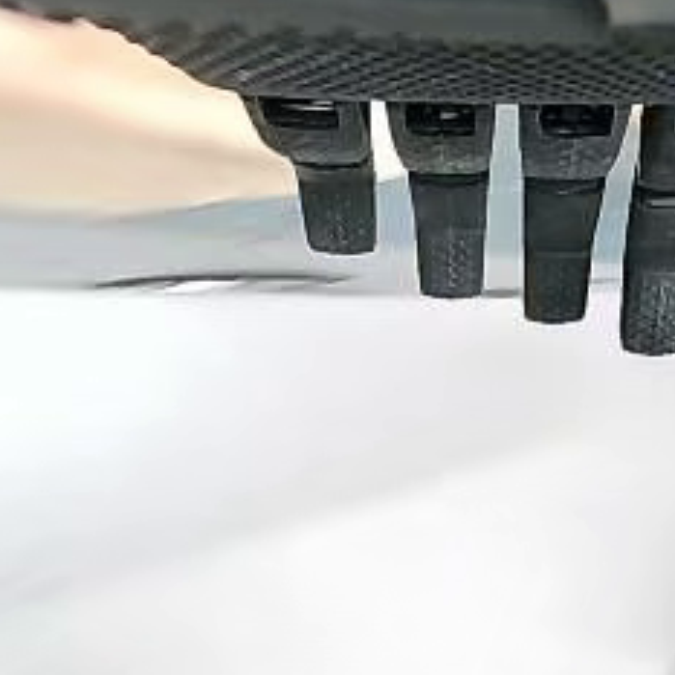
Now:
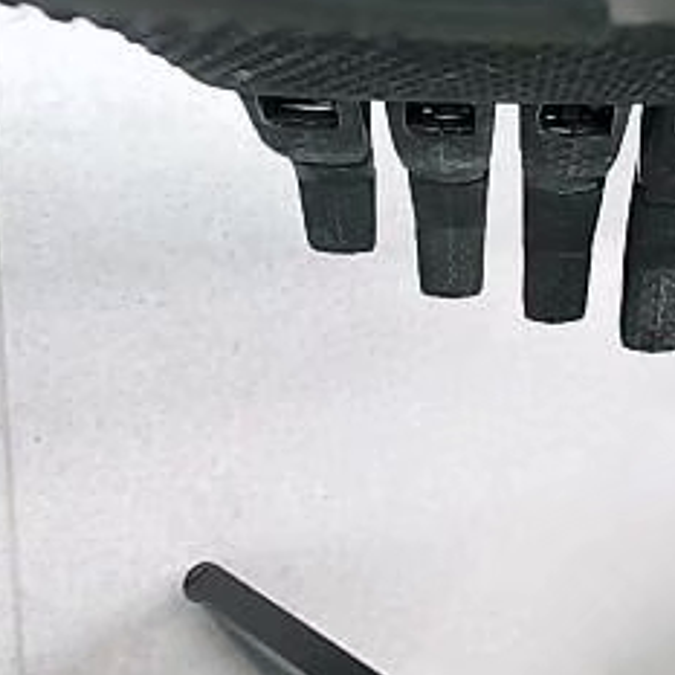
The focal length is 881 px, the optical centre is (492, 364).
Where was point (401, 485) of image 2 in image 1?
out of view
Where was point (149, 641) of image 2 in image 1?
out of view
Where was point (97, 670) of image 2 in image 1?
out of view
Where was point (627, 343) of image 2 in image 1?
moved
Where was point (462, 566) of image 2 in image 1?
out of view
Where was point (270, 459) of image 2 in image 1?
out of view
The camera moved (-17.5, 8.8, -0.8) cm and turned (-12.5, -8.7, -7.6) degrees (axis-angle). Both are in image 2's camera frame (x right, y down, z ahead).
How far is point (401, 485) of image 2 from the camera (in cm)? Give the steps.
Same point in image 1: out of view, so can't triangulate
Depth ≈ 85.2 cm
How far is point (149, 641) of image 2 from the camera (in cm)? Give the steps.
Same point in image 1: out of view, so can't triangulate
Depth ≈ 67.4 cm
